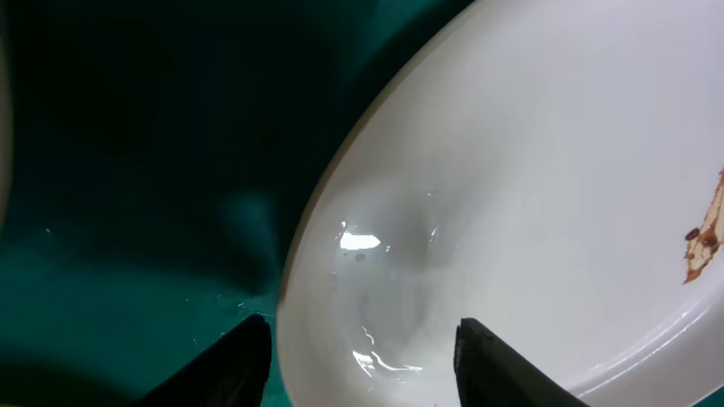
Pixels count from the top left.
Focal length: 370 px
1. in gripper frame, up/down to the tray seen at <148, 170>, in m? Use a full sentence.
Relative to where the jaws point in the wrist view, the tray seen at <148, 170> is 0.043 m up.
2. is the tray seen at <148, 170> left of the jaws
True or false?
true
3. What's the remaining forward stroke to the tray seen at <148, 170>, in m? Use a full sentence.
Depth-wise, along the approach, the tray seen at <148, 170> lies in front of the fingers by 0.006 m.
